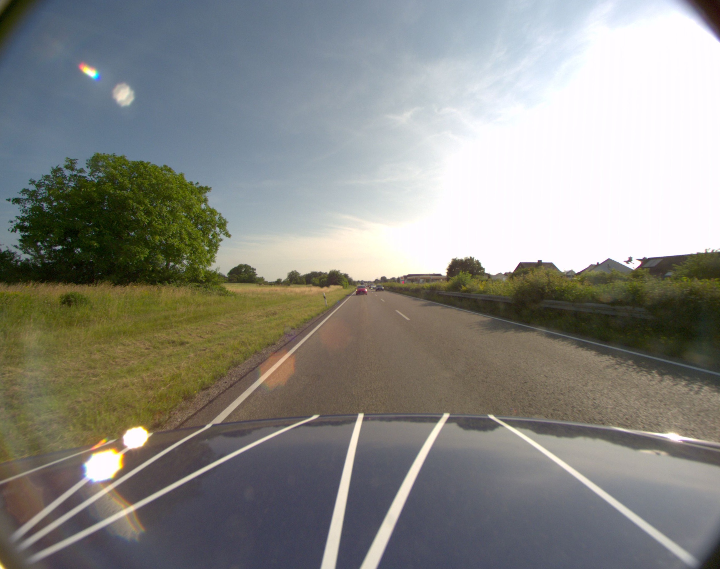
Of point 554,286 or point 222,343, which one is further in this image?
point 554,286

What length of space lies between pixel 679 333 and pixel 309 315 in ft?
41.9

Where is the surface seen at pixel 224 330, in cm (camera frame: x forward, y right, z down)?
(1034, -559, 176)

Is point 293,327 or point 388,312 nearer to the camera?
point 293,327

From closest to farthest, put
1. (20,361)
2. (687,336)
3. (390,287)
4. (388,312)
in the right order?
(687,336) < (20,361) < (388,312) < (390,287)

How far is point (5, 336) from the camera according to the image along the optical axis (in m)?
6.72

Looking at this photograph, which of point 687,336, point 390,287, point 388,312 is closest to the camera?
point 687,336

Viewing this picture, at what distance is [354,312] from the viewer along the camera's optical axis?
14982 mm

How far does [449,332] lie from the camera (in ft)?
27.5

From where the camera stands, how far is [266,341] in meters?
7.58

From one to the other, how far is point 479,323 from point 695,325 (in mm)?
5509

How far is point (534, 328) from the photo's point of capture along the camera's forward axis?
872cm

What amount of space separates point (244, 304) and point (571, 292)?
17637mm

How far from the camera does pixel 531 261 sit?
78574mm

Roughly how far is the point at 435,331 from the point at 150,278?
20.6 m

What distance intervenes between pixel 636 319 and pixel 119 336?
1434cm

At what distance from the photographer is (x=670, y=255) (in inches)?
1951

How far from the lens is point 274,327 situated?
31.9 ft

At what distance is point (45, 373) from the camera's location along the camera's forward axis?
5031 mm

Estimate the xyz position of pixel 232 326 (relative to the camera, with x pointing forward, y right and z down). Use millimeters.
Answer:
(11127, -5655, 1740)

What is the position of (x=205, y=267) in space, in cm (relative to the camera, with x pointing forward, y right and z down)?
(2123, -1313, -166)

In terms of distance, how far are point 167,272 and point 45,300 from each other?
7.75 metres

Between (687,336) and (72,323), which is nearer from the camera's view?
(687,336)
